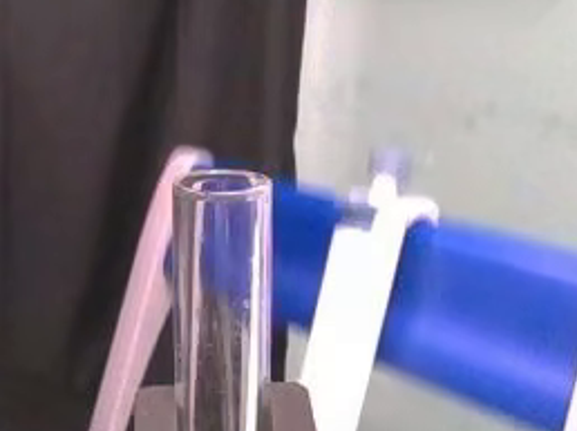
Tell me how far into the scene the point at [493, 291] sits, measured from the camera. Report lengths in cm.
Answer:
38.3 cm
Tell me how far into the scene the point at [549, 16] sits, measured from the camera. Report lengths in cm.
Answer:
77.4 cm
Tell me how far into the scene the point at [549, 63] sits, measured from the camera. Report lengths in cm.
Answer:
77.9 cm
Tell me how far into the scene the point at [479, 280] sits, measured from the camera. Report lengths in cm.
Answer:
38.8 cm
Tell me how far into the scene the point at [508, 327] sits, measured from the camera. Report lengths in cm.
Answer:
37.6 cm
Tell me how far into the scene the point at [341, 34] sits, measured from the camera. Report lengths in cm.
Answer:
91.8 cm
